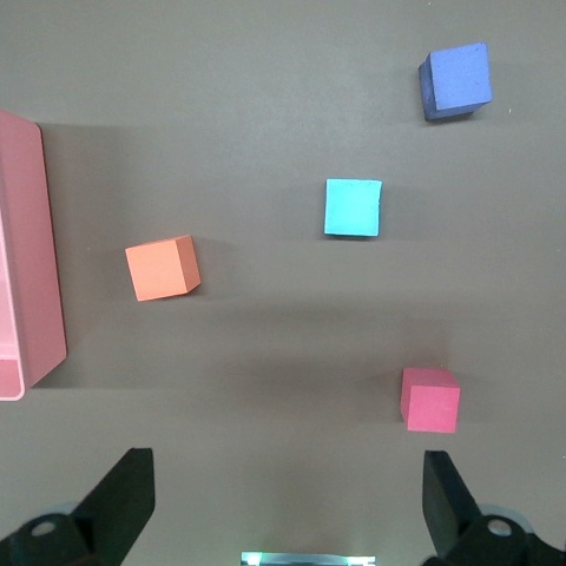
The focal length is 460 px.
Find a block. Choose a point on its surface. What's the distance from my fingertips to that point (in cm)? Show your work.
Where the fingertips would meet: pixel (291, 460), depth ~ 16.4 cm
Block: pixel (455, 87), depth ~ 47.0 cm
Forward = object depth - fingertip depth = 47.0 - 16.4 = 30.6 cm
Right of the fingertips ~ 15.1 cm
Down from the fingertips ~ -27.0 cm
Distance = sqrt(forward**2 + right**2 + down**2) = sqrt(30.6**2 + 15.1**2 + (-27.0)**2) = 43.5 cm
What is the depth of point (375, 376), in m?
0.598
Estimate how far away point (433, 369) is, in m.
0.593
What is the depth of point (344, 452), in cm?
62.0
